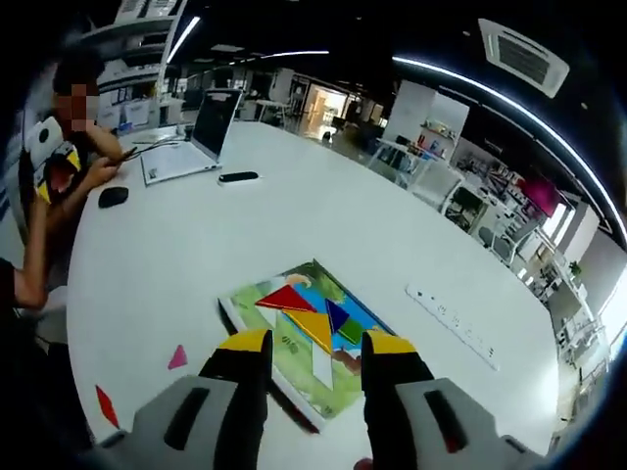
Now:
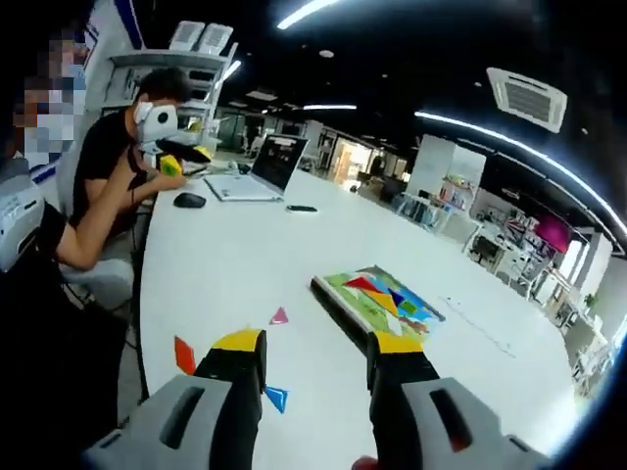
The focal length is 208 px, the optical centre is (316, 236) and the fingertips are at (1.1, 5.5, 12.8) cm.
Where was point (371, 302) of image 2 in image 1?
[294, 329]
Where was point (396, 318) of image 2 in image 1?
[327, 355]
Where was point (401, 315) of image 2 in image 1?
[336, 349]
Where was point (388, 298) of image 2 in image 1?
[322, 319]
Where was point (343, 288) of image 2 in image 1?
[256, 310]
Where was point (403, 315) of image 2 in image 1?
[340, 348]
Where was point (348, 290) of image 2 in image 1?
[262, 312]
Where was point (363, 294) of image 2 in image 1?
[285, 316]
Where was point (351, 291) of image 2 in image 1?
[266, 314]
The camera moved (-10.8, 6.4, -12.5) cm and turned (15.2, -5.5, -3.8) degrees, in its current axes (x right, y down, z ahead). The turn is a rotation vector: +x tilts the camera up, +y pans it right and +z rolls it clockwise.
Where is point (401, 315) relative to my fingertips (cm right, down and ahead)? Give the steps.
In image 1: (336, 349)
Lens distortion: noticeable, but triangulation still works here
Corrected for the turn = (336, 349) rotated by (-15.2, 5.5, 3.8) degrees = (352, 440)
Shift in y = 440 - 315 = 125 px
Pixels from centre = 440 - 236 = 204 px
Depth = (focal length · move down - pixels from centre · move ahead) / shift = (208 · 6.4 - 204 · (-12.5)) / 125 = (1331.2 - (-2550)) / 125 = 3881.2 / 125 = 31.0 cm
Right of the camera ≈ 14.3 cm
Down from the camera ≈ 13.4 cm
From the fingertips = (right, down, depth) - fingertips = (14.3, 13.4, 31.0) - (1.1, 5.5, 12.8) = (13.2, 7.9, 18.2) cm
Would the fingertips close on that exact spot? no
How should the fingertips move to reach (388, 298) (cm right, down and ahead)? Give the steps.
In image 1: (322, 319)
Lens distortion: small
Corrected for the turn = (322, 319) rotated by (-15.2, 5.5, 3.8) degrees = (336, 394)
Shift in y = 394 - 298 = 96 px
Pixels from centre = 394 - 236 = 158 px
Depth = (focal length · move down - pixels from centre · move ahead) / shift = (208 · 6.4 - 158 · (-12.5)) / 96 = (1331.2 - (-1975)) / 96 = 3306.2 / 96 = 34.4 cm
Right of the camera ≈ 13.0 cm
Down from the camera ≈ 11.1 cm
From the fingertips = (right, down, depth) - fingertips = (13.0, 11.1, 34.4) - (1.1, 5.5, 12.8) = (11.9, 5.6, 21.6) cm
Would the fingertips close on that exact spot? no
